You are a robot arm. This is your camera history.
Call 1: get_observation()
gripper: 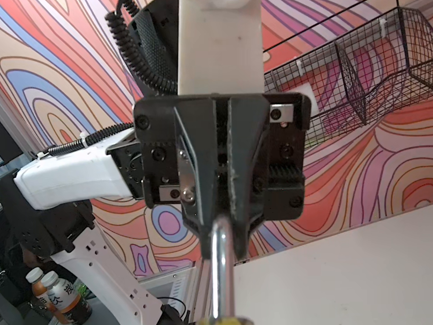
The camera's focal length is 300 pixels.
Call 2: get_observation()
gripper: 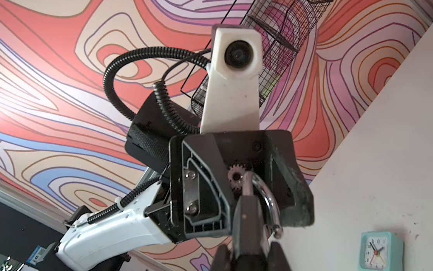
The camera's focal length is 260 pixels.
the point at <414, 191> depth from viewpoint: 42.4 centimeters
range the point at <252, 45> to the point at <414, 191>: 42.5 centimeters
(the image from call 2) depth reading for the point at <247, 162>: 19.9 centimeters
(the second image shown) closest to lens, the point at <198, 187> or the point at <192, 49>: the point at <198, 187>
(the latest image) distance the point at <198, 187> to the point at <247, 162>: 4.1 centimeters
